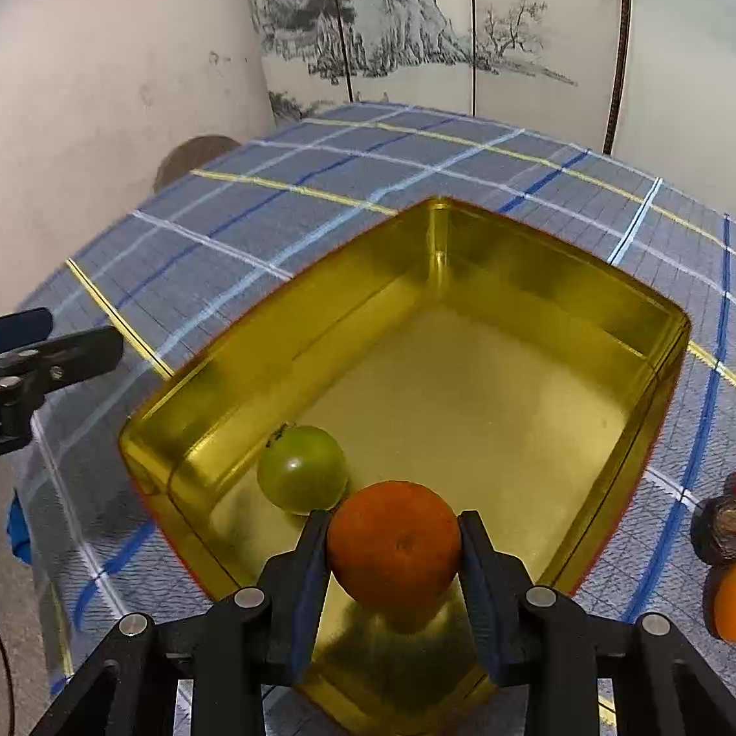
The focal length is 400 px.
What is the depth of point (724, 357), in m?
0.204
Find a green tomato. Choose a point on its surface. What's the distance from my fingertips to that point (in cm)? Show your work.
Where the fingertips would meet: at (395, 529), depth ~ 12.9 cm
Green tomato: at (302, 466), depth ~ 15.1 cm
Ahead = object depth - fingertip depth = 15.1 - 12.9 = 2.2 cm
Right of the fingertips ~ -3.6 cm
Down from the fingertips ~ -1.8 cm
Total distance = sqrt(ahead**2 + right**2 + down**2) = sqrt(2.2**2 + (-3.6)**2 + (-1.8)**2) = 4.6 cm
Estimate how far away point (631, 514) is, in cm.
15.9
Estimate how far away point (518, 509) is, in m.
0.167
